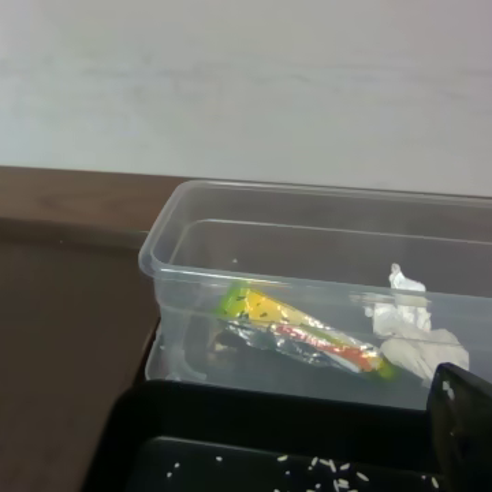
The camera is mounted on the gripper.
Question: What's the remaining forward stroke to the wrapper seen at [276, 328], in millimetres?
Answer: Roughly 164 mm ahead of the tips.

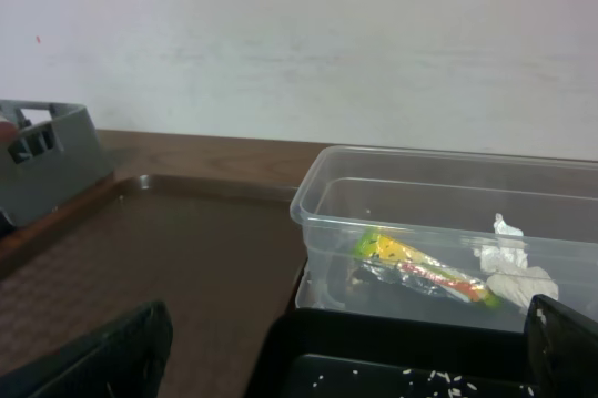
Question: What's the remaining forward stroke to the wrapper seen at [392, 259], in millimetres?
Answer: Roughly 162 mm ahead of the tips.

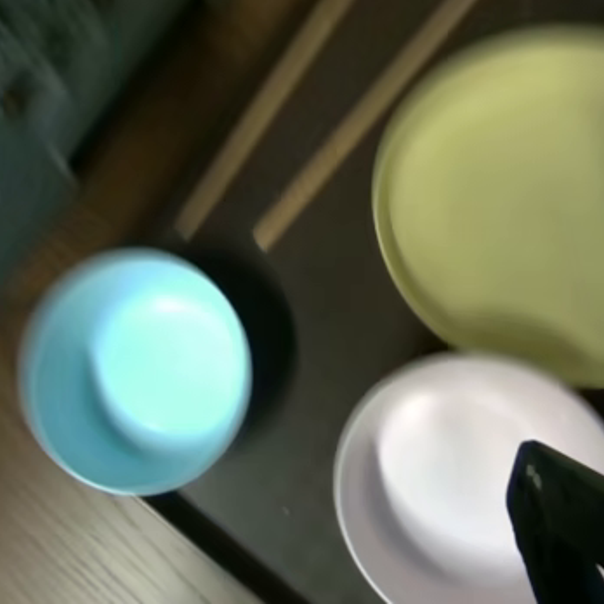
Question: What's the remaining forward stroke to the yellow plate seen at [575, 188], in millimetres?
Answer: Roughly 228 mm ahead of the tips.

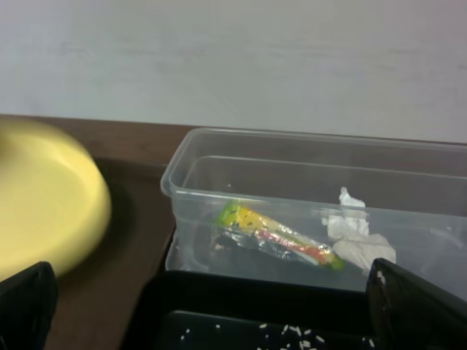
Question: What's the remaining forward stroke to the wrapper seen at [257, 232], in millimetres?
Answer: Roughly 164 mm ahead of the tips.

